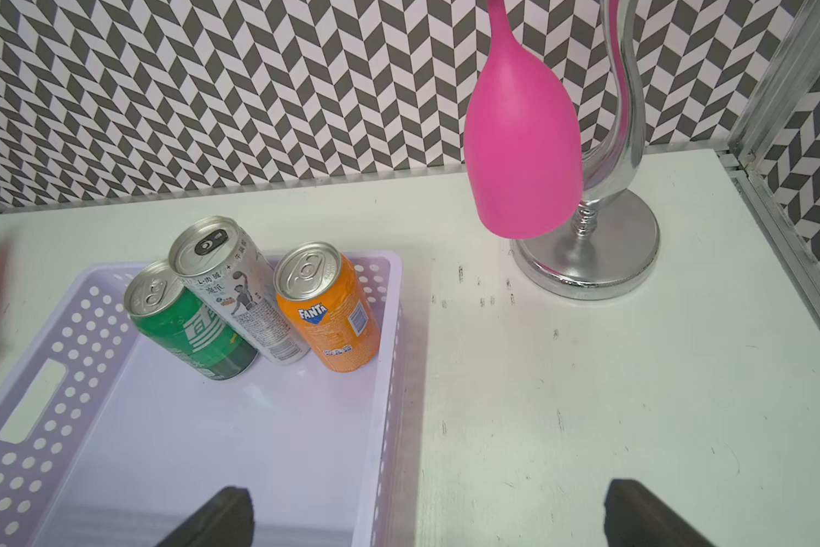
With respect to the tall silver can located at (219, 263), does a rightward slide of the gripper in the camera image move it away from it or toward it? away from it
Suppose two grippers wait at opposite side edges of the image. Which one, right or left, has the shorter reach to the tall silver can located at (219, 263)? left
